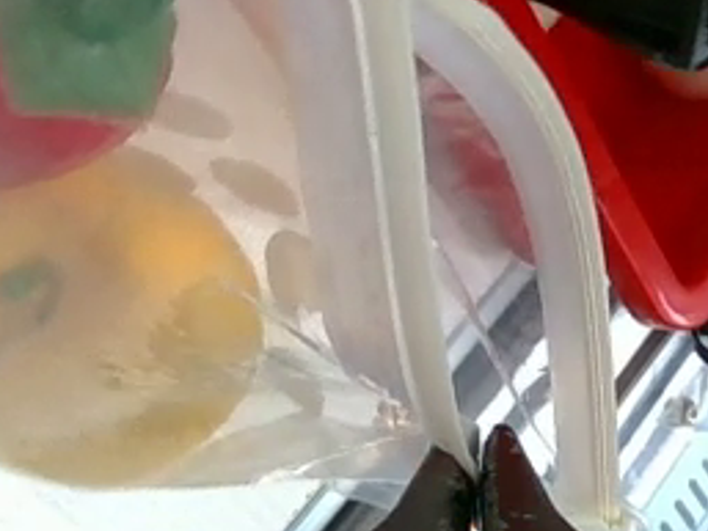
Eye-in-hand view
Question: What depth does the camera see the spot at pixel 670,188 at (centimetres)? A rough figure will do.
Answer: Approximately 35 cm.

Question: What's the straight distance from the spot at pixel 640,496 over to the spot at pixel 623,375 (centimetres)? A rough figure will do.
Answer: Approximately 5 cm.

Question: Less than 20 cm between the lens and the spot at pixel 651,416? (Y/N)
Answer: N.

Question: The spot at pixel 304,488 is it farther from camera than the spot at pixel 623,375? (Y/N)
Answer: N.

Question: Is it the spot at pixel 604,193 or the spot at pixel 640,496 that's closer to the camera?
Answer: The spot at pixel 604,193.

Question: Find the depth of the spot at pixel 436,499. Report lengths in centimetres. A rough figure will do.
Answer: Approximately 11 cm.

